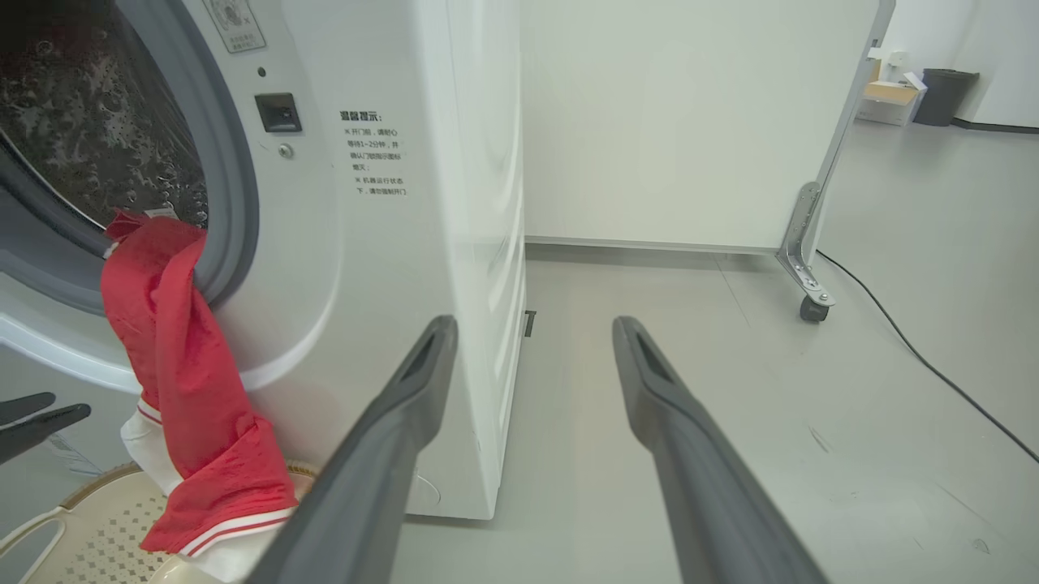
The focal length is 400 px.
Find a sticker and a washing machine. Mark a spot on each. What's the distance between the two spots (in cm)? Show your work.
Sticker: pixel (377, 152), depth ≈ 21.5 cm
Washing machine: pixel (301, 124), depth ≈ 22.4 cm
Offset in the image plane ≈ 5.1 cm
Depth offset = 22.4 − 21.5 = 0.9 cm
Distance = √(offset in the image plane² + depth offset²) = √(5.1² + 0.9²) = 5.2 cm
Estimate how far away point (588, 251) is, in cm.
104.7
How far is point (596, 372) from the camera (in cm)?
69.8
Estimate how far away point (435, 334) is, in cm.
10.2
